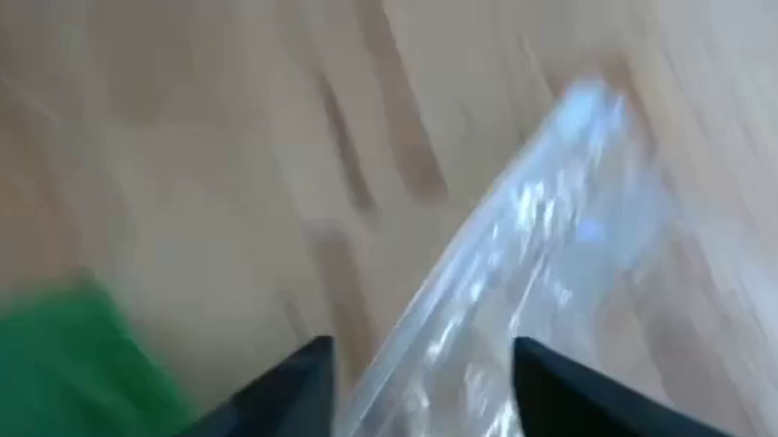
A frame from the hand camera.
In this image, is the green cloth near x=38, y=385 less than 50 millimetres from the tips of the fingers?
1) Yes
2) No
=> 2
